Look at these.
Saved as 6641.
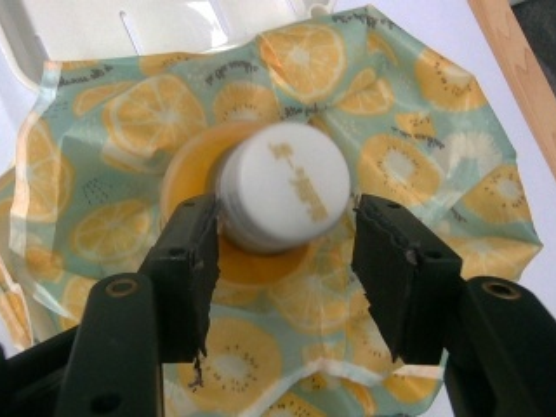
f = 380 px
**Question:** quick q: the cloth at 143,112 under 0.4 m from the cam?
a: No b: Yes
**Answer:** b

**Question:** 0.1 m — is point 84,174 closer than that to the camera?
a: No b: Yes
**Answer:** a

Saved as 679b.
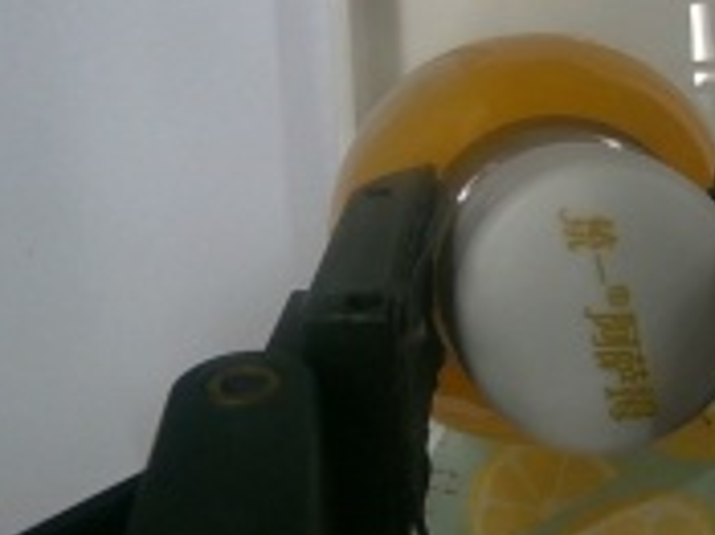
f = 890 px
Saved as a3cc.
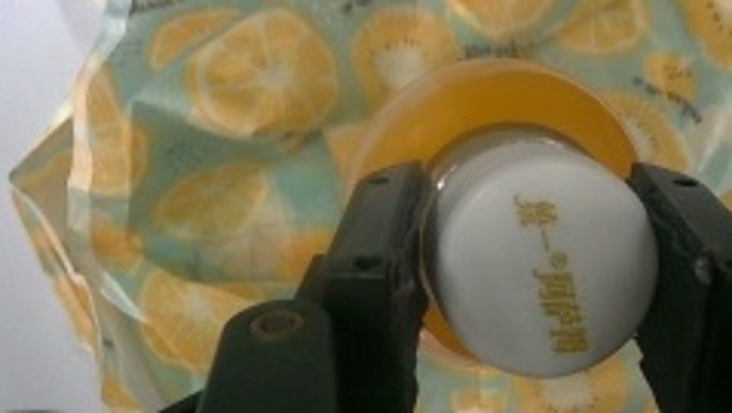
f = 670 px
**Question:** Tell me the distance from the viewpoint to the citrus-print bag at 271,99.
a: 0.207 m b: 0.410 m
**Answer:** a

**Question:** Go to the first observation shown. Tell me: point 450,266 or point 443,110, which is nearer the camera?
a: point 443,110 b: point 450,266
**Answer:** b

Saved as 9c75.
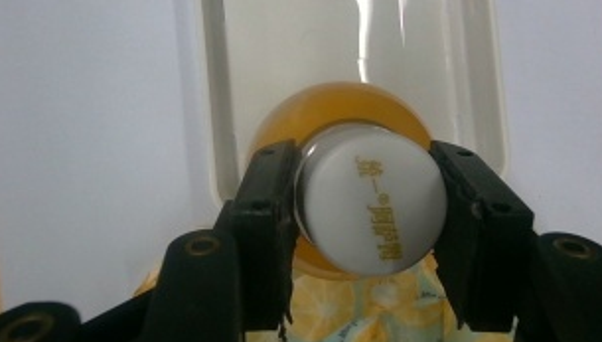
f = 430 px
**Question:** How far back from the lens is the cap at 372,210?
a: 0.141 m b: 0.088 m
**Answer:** b

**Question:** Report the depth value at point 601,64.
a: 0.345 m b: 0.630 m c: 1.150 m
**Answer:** a

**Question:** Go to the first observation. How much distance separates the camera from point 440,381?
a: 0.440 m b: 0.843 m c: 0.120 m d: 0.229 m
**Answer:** d

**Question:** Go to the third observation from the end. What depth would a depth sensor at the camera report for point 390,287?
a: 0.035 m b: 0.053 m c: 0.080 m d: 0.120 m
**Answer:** c

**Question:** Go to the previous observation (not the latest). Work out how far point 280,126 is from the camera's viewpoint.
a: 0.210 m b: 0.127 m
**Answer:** a

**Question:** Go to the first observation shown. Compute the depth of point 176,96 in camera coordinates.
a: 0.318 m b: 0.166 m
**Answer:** b

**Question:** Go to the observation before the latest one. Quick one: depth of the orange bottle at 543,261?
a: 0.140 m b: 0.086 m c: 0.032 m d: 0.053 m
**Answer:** b

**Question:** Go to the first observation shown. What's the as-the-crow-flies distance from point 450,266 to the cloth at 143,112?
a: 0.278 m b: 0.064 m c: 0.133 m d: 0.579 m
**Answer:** c

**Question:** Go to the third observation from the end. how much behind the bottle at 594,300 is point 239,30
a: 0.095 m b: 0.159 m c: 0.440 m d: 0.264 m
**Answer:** b

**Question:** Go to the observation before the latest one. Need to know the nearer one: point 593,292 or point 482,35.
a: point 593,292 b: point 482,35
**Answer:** a

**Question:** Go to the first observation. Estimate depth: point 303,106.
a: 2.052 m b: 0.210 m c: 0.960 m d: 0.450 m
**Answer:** b

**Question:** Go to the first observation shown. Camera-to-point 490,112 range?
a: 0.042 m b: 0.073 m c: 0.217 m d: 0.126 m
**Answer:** c

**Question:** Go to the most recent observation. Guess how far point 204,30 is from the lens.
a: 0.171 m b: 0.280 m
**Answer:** b

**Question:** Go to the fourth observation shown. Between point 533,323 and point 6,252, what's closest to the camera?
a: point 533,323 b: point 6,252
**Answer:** a

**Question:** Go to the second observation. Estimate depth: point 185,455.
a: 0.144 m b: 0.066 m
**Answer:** b

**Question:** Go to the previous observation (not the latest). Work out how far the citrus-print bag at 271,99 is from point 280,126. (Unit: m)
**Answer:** 0.009 m

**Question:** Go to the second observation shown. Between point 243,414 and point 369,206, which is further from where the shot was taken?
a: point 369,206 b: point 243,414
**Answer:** a

